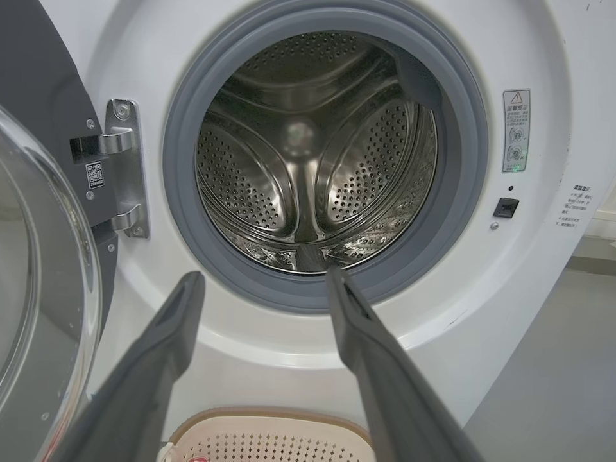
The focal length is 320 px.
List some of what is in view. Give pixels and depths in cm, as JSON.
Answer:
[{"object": "drum", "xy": [314, 148], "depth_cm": 60.5}]

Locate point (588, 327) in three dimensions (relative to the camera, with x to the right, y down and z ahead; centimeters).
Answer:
(79.4, 27.4, 96.5)

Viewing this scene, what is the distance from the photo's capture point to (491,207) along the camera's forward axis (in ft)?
1.165

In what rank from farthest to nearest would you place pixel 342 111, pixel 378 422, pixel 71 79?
pixel 342 111 > pixel 71 79 > pixel 378 422

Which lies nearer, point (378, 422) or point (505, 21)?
point (378, 422)

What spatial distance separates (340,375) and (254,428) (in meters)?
0.147

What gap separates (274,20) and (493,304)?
38.2 cm

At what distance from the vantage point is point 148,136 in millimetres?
270

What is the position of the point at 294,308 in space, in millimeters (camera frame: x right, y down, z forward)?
(-18, 95, 391)

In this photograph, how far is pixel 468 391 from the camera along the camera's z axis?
475 millimetres

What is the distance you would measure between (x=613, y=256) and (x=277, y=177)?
4.529 feet

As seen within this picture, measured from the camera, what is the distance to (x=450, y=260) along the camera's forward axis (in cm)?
38.4

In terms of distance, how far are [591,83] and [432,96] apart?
0.129m

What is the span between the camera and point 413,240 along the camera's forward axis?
38.7cm

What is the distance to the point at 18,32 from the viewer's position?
0.484 feet

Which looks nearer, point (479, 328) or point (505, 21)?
point (505, 21)

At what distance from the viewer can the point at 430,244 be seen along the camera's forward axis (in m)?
0.371

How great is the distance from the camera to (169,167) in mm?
282
